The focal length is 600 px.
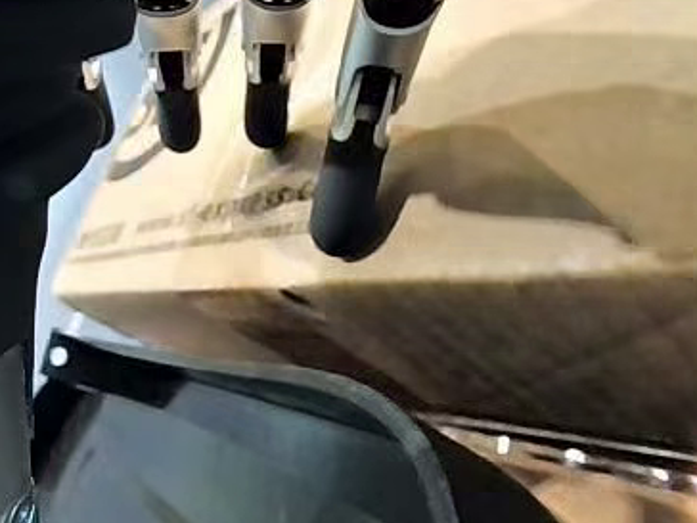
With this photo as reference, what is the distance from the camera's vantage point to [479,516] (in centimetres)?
8.8

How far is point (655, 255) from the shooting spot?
0.086m

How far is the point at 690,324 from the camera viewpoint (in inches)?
3.64

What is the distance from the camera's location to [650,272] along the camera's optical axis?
0.086m

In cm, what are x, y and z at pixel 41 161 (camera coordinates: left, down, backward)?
(3.0, -1.0, -5.5)

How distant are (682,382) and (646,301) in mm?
24

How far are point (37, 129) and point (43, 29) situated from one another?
0.011m

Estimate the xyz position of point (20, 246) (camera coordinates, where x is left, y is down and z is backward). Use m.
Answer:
(0.034, -0.002, -0.057)

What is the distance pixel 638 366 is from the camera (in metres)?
0.108

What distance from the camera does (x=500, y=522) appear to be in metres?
0.092

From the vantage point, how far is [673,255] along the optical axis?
0.084 meters

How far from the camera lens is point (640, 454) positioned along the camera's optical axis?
0.135 metres

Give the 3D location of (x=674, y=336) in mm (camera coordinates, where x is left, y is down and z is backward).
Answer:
(-45, 10, -96)

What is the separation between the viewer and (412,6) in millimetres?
97
